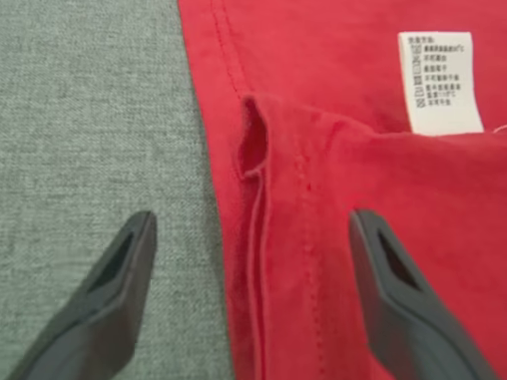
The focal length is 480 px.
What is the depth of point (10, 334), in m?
0.102
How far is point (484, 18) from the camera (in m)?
0.206
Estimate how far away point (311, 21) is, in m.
0.184
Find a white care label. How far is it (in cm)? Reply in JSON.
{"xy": [434, 50], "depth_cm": 13.7}
